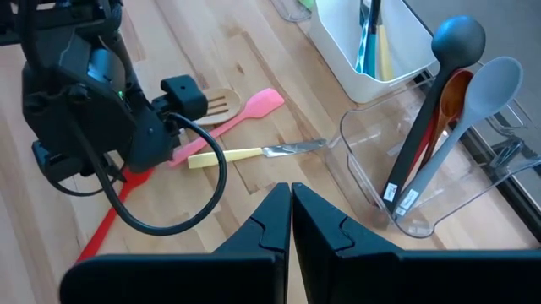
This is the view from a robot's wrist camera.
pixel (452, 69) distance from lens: 0.388m
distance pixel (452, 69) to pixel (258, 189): 0.327m
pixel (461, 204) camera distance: 0.427m
